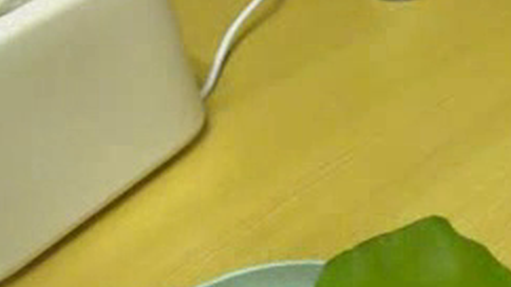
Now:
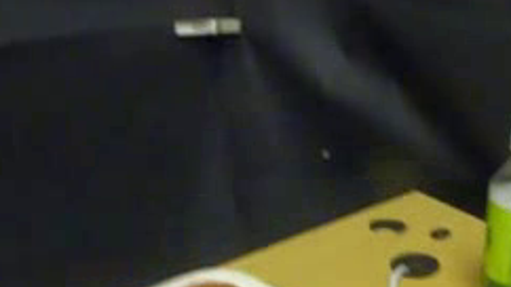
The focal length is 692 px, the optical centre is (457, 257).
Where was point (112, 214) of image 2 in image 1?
out of view
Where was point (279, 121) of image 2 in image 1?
out of view
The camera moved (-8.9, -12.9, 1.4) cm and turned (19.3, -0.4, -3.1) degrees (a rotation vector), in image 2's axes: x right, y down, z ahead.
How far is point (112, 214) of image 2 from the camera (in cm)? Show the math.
Same point in image 1: out of view, so can't triangulate
Estimated depth ≈ 93.6 cm
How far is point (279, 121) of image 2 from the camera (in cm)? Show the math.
Same point in image 1: out of view, so can't triangulate
Estimated depth ≈ 102.2 cm
